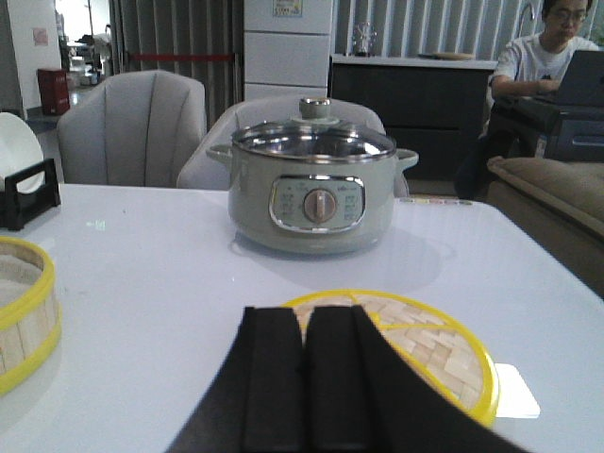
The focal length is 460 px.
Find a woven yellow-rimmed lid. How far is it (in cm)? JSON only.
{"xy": [430, 340], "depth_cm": 41.2}
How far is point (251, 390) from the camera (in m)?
0.084
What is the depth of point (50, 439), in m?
0.335
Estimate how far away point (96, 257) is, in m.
0.612
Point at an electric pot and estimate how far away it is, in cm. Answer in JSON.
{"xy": [311, 189], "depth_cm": 57.2}
